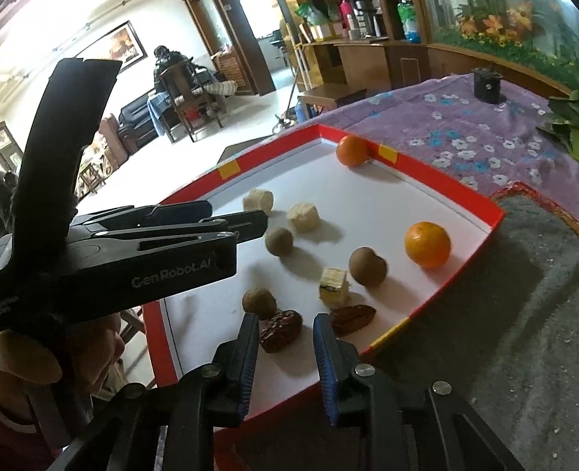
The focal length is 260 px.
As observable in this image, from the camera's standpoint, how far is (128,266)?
0.075m

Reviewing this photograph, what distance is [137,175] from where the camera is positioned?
2.723 metres

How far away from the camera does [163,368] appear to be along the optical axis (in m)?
0.136

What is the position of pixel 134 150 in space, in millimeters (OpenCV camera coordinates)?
(-2552, -1471, 3556)

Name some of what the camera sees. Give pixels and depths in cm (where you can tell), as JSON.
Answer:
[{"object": "red-rimmed white tray", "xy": [462, 194], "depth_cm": 17.7}, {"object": "wrinkled red date", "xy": [280, 330], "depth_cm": 14.4}, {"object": "pale banana chunk", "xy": [259, 199], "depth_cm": 22.7}, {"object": "grey mat", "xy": [529, 315]}]

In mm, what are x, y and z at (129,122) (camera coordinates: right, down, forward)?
(-2700, -1998, 3465)

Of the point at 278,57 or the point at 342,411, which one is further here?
the point at 278,57

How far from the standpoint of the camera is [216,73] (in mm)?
3702

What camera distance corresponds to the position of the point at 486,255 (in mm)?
156

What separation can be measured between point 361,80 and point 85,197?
13.865 feet

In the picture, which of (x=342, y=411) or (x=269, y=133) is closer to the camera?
(x=342, y=411)

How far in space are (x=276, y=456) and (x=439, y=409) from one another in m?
0.107

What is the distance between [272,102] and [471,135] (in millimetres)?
3130

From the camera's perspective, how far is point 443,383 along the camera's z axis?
62 mm

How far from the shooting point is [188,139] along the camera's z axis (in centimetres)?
293.3

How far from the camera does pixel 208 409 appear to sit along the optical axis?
0.058 metres

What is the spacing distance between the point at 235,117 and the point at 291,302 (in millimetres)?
3217

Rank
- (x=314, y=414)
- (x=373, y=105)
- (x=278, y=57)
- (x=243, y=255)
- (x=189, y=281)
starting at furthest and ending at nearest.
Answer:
1. (x=278, y=57)
2. (x=373, y=105)
3. (x=243, y=255)
4. (x=314, y=414)
5. (x=189, y=281)
